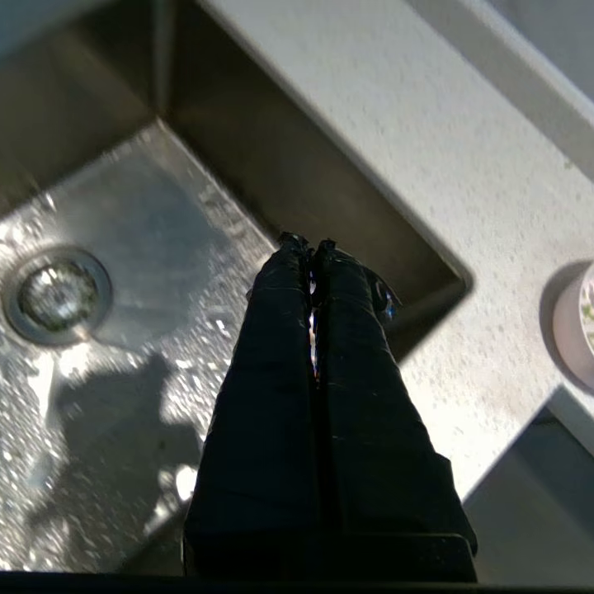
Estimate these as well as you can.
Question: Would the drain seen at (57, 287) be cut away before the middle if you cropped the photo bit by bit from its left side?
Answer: yes

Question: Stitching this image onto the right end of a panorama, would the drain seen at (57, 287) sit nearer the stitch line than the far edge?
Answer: yes

